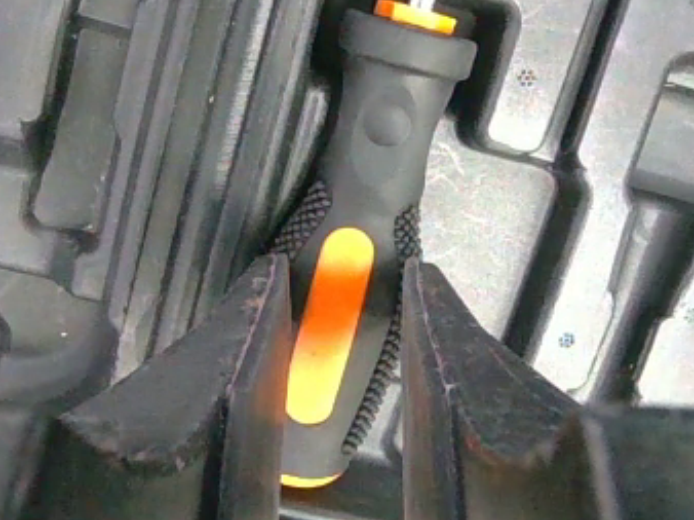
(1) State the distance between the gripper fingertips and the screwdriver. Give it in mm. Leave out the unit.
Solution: 10
